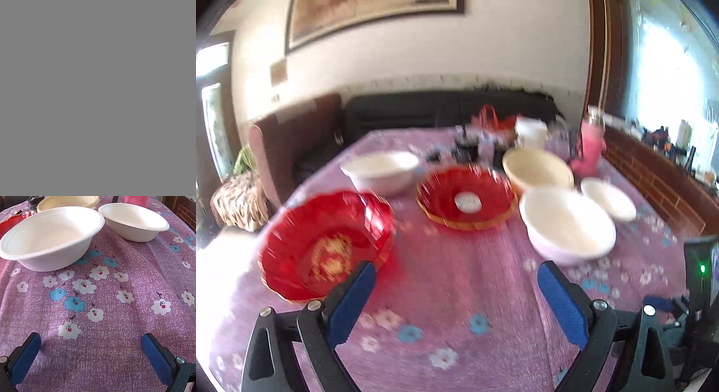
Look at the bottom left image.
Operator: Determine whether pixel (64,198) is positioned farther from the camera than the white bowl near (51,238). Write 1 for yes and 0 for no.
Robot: 1
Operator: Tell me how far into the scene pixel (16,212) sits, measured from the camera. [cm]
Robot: The camera is 35.8 cm from pixel (16,212).
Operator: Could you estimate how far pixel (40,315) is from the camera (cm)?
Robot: Approximately 12.3 cm.
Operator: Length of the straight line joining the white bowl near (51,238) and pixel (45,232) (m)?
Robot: Best guess: 0.015 m.
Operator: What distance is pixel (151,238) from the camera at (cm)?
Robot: About 18.5 cm from the camera.
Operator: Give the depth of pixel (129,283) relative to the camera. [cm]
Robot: Around 15.0 cm.
